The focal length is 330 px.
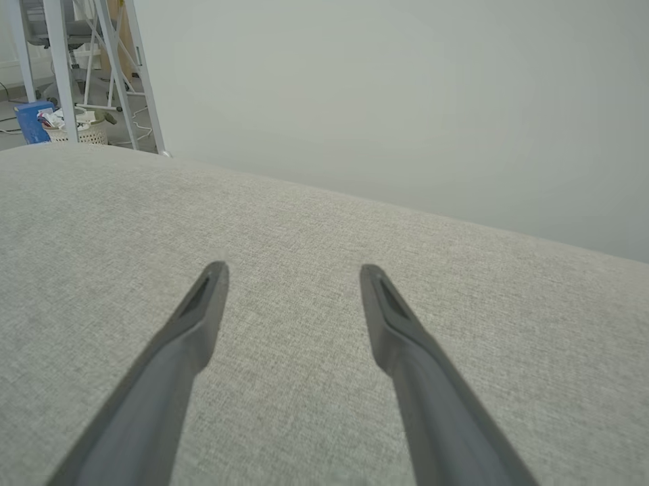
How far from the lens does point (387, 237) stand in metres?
0.259

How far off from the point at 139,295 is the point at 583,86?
0.479 m

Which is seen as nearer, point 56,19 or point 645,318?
point 645,318

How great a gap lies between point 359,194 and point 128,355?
464 mm

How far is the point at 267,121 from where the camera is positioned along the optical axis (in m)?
0.571

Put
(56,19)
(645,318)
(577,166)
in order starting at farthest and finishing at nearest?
(56,19) > (577,166) > (645,318)

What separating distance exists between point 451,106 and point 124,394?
1.576 ft

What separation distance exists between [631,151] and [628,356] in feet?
1.066

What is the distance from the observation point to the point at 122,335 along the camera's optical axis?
15.8 centimetres

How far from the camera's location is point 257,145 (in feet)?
1.988

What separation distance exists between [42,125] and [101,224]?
5.257ft

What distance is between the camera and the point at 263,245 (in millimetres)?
232

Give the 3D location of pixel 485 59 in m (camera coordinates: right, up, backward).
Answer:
(0.186, 0.214, -0.404)

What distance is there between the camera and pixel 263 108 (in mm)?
562

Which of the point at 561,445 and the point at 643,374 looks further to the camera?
the point at 643,374

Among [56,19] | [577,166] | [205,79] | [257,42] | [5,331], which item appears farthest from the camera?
[56,19]

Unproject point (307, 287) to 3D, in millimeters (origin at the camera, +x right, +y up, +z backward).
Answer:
(-10, -26, -199)

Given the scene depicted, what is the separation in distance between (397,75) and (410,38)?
44mm

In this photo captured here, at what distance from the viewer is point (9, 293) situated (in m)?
0.175

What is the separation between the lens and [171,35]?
56.2 cm

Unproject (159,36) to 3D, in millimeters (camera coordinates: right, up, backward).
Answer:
(-304, 384, -574)

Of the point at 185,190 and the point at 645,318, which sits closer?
the point at 645,318

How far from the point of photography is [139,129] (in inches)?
63.19
